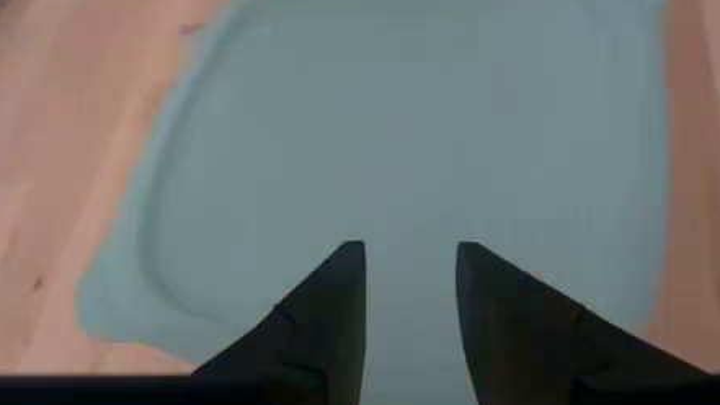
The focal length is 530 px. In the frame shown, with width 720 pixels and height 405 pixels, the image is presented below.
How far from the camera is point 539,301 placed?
0.079m

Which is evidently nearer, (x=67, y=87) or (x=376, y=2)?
(x=376, y=2)

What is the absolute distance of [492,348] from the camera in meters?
0.084

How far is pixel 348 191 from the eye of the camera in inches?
9.58

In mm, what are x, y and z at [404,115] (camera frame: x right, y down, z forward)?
(21, -42, 252)

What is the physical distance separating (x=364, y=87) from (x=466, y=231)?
0.307ft

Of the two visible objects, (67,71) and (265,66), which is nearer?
(265,66)

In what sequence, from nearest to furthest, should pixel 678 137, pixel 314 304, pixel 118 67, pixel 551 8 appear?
pixel 314 304, pixel 678 137, pixel 551 8, pixel 118 67

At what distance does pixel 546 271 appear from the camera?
0.672 ft

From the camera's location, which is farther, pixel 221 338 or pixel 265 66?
pixel 265 66

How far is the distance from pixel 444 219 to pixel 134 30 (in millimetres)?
246

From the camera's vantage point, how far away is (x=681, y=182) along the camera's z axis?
204 millimetres

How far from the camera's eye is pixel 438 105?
0.250 metres

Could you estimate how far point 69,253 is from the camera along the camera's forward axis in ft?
0.900

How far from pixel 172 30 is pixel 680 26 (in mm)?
280

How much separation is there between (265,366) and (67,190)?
0.916 ft

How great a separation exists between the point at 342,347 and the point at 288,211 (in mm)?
180

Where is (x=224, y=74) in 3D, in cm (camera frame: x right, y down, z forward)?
(-7.7, -7.3, 29.8)

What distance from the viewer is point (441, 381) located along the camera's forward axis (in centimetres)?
19.9

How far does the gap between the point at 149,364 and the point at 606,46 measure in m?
0.250

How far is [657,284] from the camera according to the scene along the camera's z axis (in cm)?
19.2

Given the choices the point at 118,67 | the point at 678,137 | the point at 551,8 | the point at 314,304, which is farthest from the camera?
the point at 118,67

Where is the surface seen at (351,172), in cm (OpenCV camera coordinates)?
(-0.4, -1.4, 24.7)
